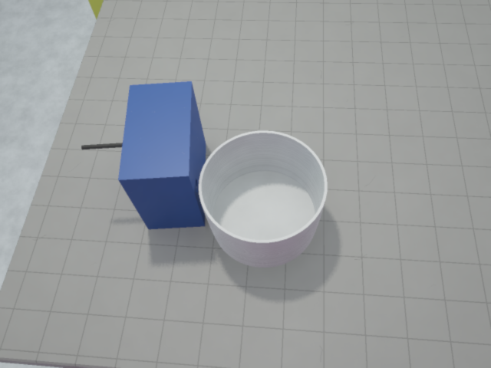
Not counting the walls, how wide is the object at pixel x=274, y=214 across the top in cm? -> about 11.8 centimetres
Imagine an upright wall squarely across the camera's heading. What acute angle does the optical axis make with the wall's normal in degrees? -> about 60 deg
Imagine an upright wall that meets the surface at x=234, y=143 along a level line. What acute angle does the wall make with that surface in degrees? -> about 2 deg
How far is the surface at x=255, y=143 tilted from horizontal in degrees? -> about 89 deg
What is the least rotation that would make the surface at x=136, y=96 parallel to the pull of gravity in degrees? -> about 90 deg
